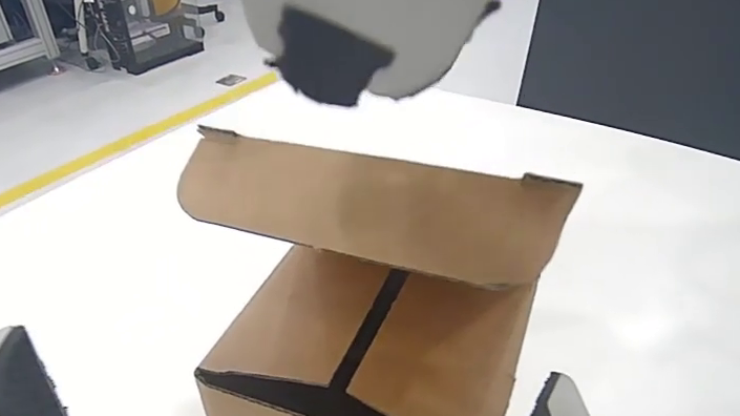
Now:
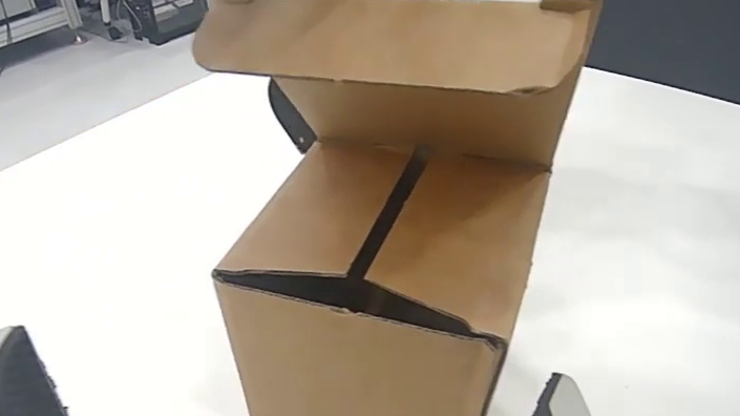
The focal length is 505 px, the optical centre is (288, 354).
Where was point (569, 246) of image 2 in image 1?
[547, 306]
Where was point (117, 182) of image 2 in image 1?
[95, 239]
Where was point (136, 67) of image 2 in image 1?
[115, 97]
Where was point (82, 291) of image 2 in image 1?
[61, 360]
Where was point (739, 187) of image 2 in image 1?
[710, 239]
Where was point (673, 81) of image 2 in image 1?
[639, 113]
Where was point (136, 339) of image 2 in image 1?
[118, 414]
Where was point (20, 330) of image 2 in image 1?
on the gripper
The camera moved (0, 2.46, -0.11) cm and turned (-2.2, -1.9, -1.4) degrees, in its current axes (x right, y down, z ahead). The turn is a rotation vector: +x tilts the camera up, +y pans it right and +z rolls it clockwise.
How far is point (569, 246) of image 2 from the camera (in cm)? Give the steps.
Same point in image 1: (547, 306)
Lens distortion: small
Corrected for the turn = (547, 306) rotated by (2.2, 1.9, 1.4) degrees = (571, 292)
Disparity in y = 292 - 246 = 46 px
Pixels from centre = 292 - 354 = -62 px
Depth = (focal length * move down - pixels from centre * move ahead) / disparity = (505 * 2.46 - (-62) * (-0.11)) / 46 = (1242.3 - 6.82) / 46 = 1235.48 / 46 = 26.9 cm
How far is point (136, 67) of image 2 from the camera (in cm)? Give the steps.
Same point in image 1: (115, 97)
Lens distortion: small
Corrected for the turn = (115, 97) rotated by (2.2, 1.9, 1.4) degrees = (137, 71)
Disparity in y = 71 - 67 = 4 px, too small to triangulate
Estimated depth ≈ 247.5 cm
